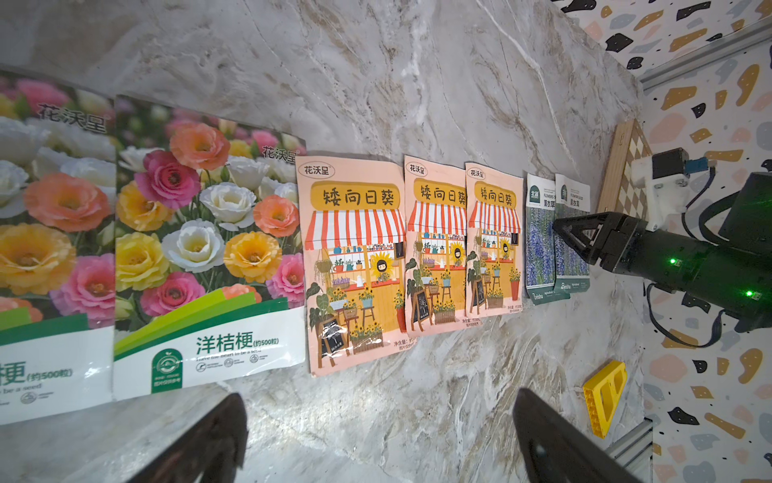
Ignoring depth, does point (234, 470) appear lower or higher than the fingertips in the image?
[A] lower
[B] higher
A
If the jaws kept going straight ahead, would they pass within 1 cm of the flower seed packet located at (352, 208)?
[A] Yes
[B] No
B
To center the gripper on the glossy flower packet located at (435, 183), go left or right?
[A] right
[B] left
A
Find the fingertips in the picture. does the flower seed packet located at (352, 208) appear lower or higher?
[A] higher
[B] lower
A
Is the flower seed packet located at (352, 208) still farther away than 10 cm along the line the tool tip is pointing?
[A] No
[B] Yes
B
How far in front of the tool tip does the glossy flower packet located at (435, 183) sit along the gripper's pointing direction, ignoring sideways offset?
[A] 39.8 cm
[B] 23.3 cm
B
